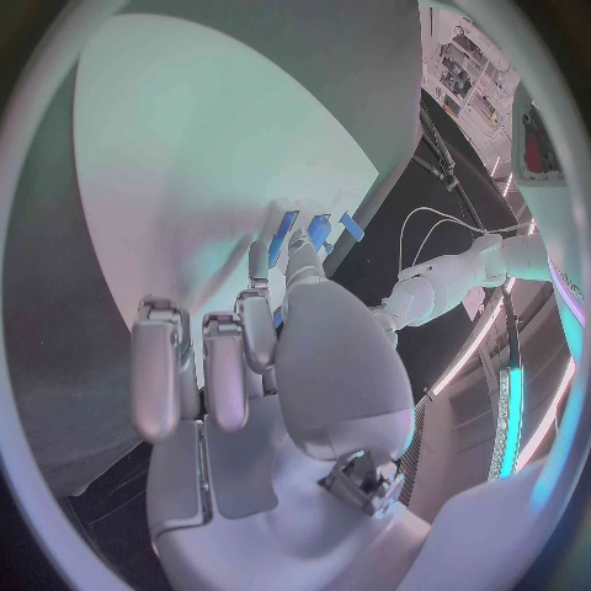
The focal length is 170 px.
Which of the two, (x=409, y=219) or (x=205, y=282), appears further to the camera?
(x=409, y=219)

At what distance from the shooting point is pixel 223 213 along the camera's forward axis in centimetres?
8.7

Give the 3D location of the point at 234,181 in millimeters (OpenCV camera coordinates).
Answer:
(-29, -48, 78)

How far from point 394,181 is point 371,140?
0.486 metres

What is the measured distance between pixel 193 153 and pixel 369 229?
0.757 m

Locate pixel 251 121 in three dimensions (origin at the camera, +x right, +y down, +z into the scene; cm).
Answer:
(-1.8, -6.5, 6.0)

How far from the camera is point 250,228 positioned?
0.374 ft

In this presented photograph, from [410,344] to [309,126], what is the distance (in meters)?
1.189

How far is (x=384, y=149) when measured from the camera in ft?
0.678

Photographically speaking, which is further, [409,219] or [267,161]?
[409,219]

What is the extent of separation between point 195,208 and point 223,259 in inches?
1.76

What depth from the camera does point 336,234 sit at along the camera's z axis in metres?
0.303

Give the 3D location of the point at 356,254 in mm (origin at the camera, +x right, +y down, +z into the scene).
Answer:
(310, -153, 727)

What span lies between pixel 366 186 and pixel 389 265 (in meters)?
0.510

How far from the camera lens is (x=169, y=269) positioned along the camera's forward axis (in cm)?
7.9

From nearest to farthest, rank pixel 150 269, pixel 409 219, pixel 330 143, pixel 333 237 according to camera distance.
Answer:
1. pixel 150 269
2. pixel 330 143
3. pixel 333 237
4. pixel 409 219

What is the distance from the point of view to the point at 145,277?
0.225 ft

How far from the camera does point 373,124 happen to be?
134mm

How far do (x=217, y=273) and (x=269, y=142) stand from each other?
0.266 ft

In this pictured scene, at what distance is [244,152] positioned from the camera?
0.069 m

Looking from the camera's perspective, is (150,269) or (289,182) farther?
(289,182)

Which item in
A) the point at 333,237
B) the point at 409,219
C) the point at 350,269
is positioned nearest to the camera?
the point at 333,237

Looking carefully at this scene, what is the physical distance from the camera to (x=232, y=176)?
74 mm
